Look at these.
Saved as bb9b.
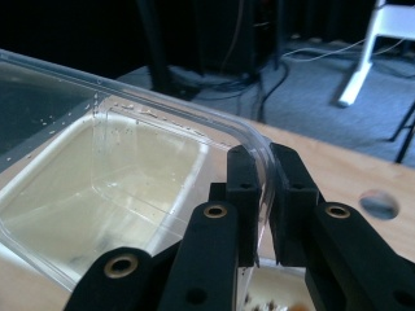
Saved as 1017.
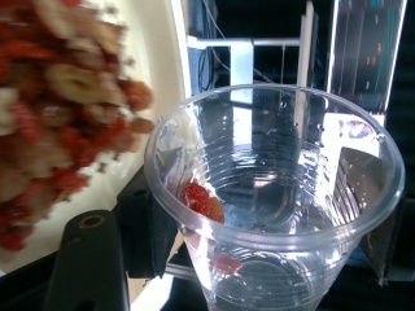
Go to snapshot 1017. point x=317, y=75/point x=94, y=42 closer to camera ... point x=94, y=42
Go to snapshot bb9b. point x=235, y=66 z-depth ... 156 centimeters
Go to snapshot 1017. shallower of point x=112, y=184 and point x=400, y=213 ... point x=400, y=213
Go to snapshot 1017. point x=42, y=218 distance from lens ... 12 centimeters
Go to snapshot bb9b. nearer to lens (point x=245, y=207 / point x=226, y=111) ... point x=245, y=207
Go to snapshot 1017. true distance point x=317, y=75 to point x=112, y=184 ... 173 centimeters
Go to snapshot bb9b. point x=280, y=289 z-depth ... 20 centimeters
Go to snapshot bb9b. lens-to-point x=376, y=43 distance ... 166 centimeters
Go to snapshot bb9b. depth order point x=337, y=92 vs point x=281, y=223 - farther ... point x=337, y=92
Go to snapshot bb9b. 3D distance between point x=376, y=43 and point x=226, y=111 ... 106 centimeters
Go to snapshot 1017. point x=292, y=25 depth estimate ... 183 centimeters
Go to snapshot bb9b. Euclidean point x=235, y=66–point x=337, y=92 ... 60 centimeters
